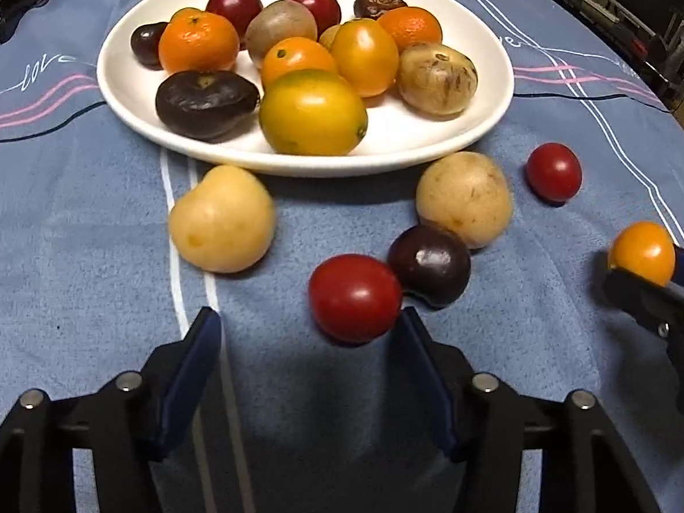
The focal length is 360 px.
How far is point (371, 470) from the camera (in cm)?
9.6
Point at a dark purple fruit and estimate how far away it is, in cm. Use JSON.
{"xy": [430, 264], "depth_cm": 11.7}
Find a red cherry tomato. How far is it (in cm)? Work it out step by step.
Position in the image: (355, 298)
Opposite edges: (308, 300), (402, 300)
Span in the image = 402 - 308 = 94 px
Physical span ≈ 3.0 cm
Distance = focal length · physical span / span in the image = 360 · 3.0 / 94 = 11.5 cm
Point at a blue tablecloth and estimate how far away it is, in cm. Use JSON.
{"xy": [19, 259], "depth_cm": 12.8}
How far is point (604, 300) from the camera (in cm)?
12.8
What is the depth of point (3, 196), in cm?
14.6
